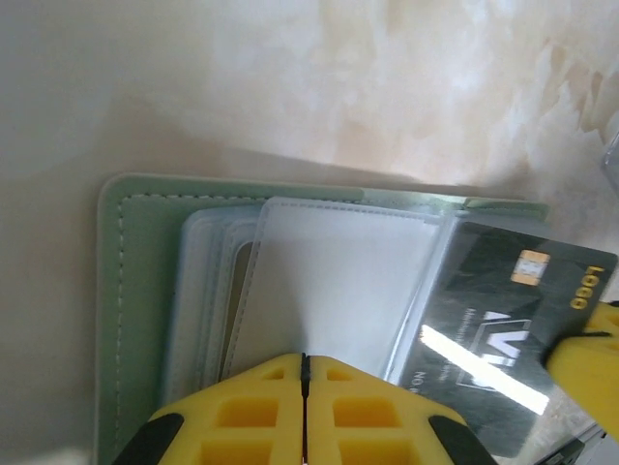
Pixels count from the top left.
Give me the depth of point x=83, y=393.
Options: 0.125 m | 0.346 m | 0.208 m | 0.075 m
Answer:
0.075 m
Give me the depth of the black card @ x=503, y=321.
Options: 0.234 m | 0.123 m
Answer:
0.123 m
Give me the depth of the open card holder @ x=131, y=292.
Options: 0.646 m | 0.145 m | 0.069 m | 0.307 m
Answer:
0.069 m
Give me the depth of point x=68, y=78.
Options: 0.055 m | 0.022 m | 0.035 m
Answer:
0.055 m
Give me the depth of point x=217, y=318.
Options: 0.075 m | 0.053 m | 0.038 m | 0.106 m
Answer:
0.075 m
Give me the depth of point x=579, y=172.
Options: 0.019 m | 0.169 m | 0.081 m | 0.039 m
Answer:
0.169 m
